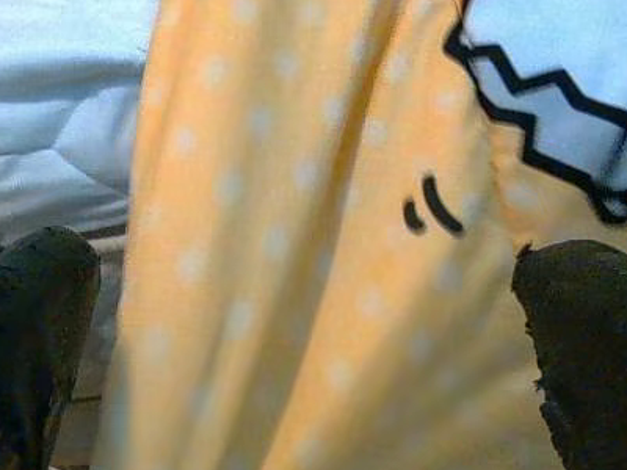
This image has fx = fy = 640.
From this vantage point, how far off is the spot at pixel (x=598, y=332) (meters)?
approx. 0.08m
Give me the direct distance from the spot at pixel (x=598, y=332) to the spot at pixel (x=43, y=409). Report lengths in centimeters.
approx. 7cm
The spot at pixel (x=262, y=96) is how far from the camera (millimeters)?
approx. 214mm
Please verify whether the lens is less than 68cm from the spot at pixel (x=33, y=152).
yes
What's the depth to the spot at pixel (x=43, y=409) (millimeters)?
approx. 74mm
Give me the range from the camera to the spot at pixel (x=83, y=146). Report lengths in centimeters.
approx. 32cm
